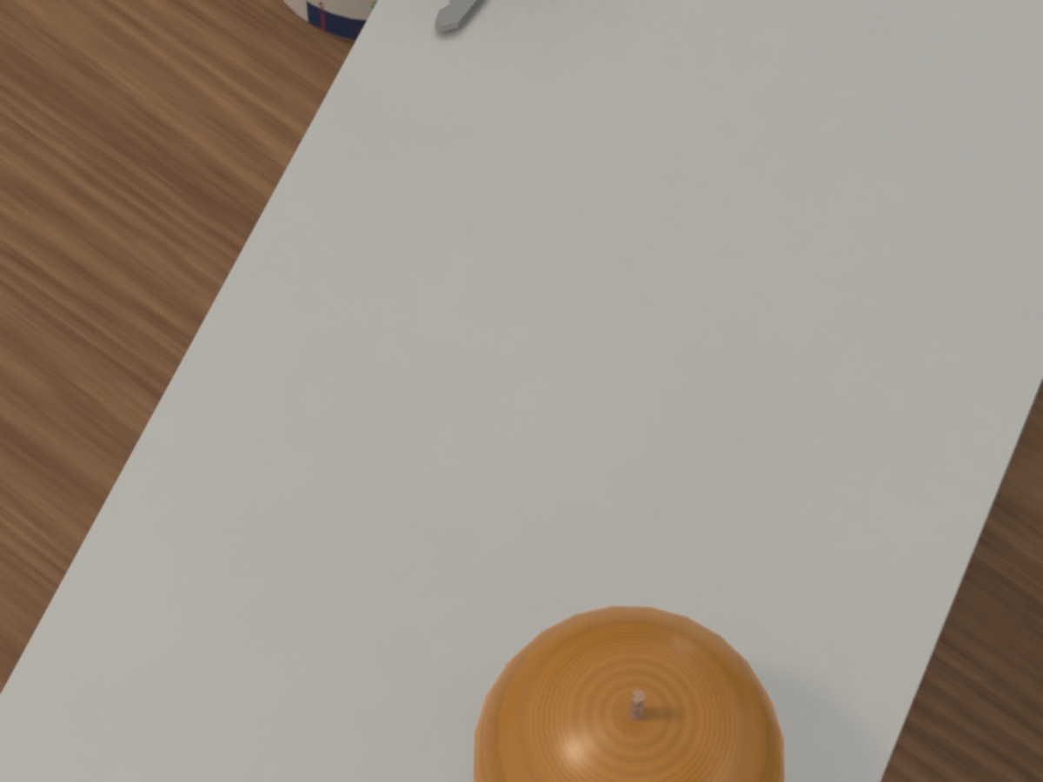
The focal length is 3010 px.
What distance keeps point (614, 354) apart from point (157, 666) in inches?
4.71

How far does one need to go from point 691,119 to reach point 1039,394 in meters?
0.25

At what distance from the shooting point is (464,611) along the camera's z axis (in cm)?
62.7

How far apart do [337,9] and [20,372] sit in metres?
0.15

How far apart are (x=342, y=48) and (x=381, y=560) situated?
0.34 metres

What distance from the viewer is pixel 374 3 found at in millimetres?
910

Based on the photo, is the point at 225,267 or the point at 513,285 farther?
the point at 225,267

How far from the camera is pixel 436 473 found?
0.64 m

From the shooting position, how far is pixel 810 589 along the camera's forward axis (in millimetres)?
631

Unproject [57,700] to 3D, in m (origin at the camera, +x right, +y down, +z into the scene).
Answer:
(-0.095, 0.063, 0.618)

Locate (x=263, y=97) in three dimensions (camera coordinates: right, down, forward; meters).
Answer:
(-0.079, -0.090, 0.927)

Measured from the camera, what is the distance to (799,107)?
26.81 inches

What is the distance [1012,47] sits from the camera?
689 millimetres

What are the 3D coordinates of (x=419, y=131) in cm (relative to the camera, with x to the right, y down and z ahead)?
(-2.3, -5.8, 67.7)

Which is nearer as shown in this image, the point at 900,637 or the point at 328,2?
the point at 900,637

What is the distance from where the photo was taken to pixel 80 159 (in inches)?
36.07

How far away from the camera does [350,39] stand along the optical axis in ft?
3.05

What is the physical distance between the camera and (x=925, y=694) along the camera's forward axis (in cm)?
84.7

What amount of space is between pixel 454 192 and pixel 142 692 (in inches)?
5.26

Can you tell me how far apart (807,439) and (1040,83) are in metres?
0.11
